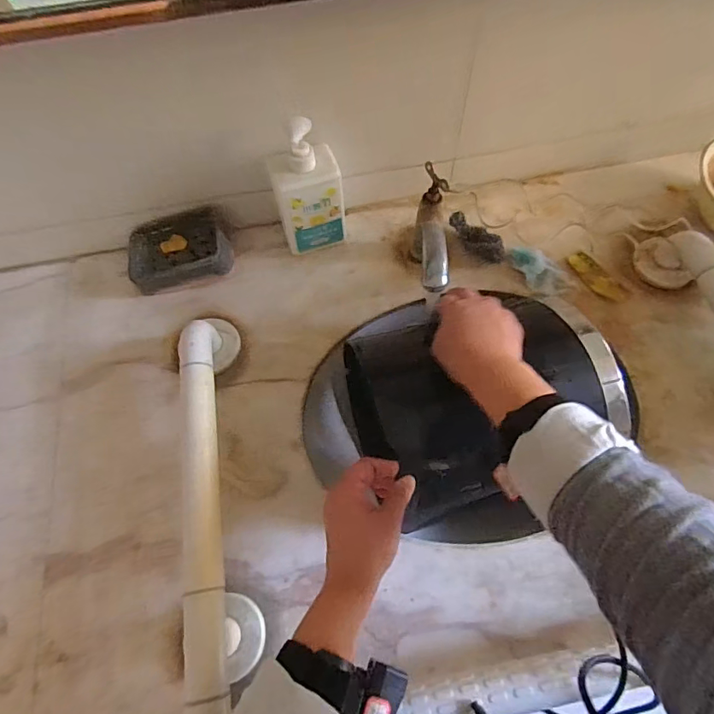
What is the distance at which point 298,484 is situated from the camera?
0.52 metres

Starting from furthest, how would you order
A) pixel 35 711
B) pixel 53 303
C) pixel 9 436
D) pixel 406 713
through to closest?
1. pixel 53 303
2. pixel 9 436
3. pixel 35 711
4. pixel 406 713

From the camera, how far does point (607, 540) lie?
0.27 metres

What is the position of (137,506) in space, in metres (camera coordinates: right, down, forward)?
(-0.238, 0.162, 0.513)

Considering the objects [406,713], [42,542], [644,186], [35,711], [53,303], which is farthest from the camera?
[644,186]

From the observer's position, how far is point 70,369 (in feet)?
1.91

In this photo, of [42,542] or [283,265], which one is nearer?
[42,542]

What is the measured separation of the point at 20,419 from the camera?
1.839 feet

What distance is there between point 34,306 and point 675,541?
2.327ft

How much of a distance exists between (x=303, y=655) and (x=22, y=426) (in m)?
0.44

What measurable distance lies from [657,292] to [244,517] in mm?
574

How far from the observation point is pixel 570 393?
464 mm

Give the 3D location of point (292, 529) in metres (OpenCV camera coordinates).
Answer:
(-0.068, 0.182, 0.502)

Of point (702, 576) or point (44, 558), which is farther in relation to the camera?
point (44, 558)

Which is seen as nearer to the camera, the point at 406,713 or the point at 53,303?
the point at 406,713

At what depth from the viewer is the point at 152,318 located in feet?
2.00

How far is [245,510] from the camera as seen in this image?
0.49 meters

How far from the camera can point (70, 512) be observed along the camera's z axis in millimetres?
513

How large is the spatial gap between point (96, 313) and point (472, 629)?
22.41 inches

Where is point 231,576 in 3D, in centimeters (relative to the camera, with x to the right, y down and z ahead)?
(-12.4, 21.8, 47.2)

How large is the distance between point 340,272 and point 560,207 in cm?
32.4

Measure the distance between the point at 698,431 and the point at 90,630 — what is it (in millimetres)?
684

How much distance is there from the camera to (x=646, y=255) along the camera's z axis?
2.044 feet
